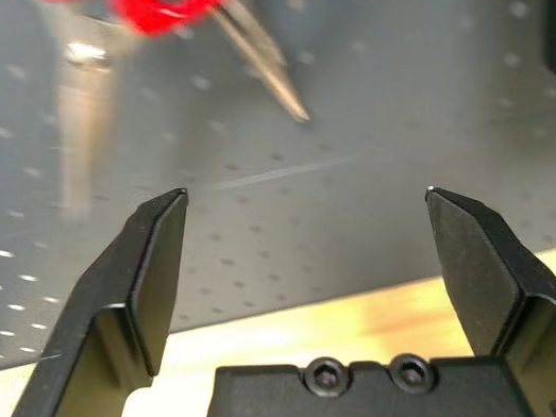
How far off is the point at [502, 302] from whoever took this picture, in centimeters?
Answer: 8.4 centimeters
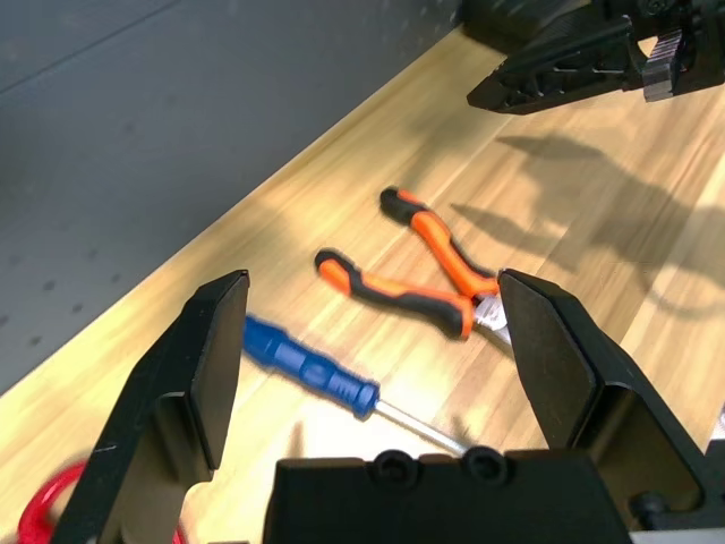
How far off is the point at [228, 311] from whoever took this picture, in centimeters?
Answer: 10.3 centimeters
